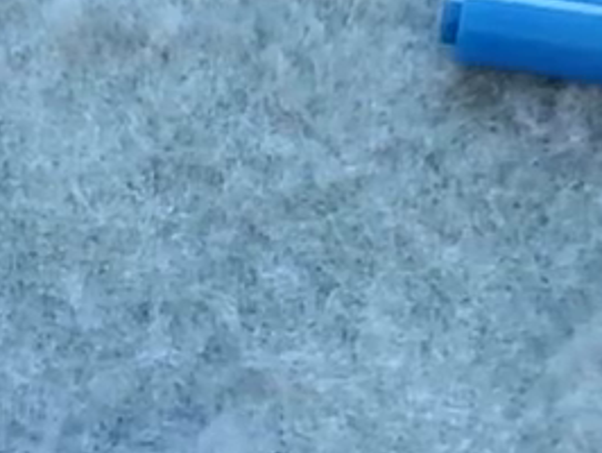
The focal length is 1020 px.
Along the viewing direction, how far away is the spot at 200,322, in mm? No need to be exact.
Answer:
141 mm
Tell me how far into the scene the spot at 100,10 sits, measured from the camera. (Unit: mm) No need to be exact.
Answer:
152 mm
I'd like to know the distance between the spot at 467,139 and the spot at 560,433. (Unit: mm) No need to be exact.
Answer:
41 mm
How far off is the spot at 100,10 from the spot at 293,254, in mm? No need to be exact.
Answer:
46 mm
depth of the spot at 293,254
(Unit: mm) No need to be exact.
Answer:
141 mm
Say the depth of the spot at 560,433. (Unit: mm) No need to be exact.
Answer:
132 mm
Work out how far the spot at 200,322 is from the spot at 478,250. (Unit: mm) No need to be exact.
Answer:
39 mm
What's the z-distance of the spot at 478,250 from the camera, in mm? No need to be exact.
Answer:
138 mm
